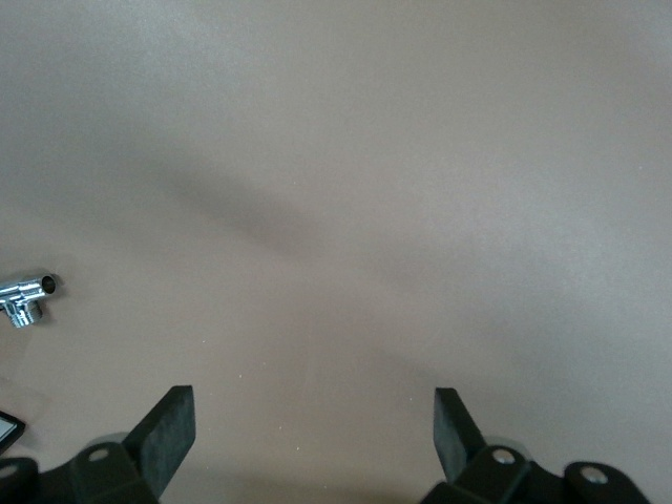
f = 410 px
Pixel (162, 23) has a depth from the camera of 278 millimeters.
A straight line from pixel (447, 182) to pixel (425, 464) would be 248 millimeters long.
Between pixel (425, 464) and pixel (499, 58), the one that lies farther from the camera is pixel (425, 464).
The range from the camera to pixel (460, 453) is 118 millimeters.
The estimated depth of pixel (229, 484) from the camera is 368 millimeters.
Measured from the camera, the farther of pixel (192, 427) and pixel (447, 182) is pixel (447, 182).
